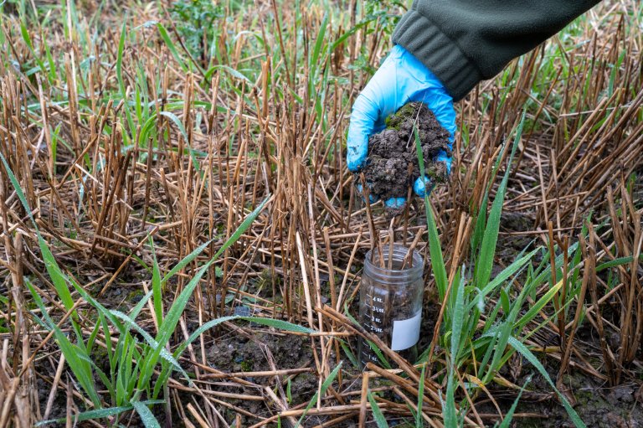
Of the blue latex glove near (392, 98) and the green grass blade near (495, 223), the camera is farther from the blue latex glove.
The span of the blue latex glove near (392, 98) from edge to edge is 0.100 m.
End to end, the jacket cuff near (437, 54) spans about 0.097 m.
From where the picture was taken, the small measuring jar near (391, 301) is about 0.677 m away.
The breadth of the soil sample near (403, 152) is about 0.074 m.
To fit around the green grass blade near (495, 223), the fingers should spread 0.009 m.
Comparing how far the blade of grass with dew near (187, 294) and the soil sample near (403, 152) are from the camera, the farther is the soil sample.
